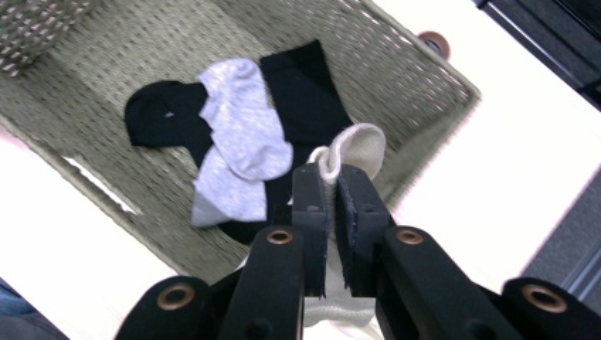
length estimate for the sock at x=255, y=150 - 5.4 inches.
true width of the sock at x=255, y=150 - 2.8 inches.
